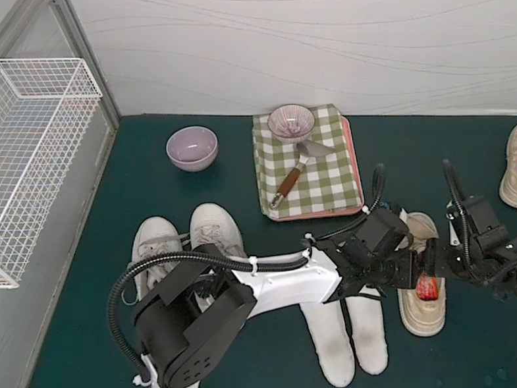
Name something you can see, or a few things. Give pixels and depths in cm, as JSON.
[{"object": "pink speckled bowl on cloth", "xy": [288, 122], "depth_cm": 119.2}, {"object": "green white checkered cloth", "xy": [326, 183], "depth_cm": 109.6}, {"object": "metal spatula wooden handle", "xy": [307, 148], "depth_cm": 118.3}]
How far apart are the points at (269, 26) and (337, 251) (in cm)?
58.8
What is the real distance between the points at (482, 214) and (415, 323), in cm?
26.9
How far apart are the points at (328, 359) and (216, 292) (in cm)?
40.4
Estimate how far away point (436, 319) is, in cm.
85.5
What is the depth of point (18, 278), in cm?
60.5
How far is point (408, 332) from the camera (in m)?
0.881
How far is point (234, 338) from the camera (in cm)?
49.6
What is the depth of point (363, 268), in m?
0.711
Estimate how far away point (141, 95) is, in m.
1.195
